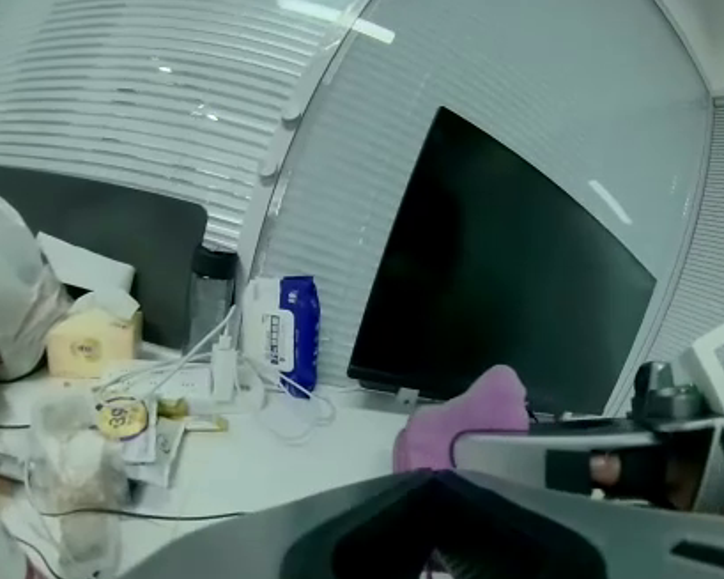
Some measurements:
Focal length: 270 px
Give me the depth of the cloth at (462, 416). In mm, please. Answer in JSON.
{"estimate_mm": 136}
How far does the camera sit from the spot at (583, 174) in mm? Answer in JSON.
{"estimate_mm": 501}
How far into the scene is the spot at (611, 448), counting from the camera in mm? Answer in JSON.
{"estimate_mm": 68}
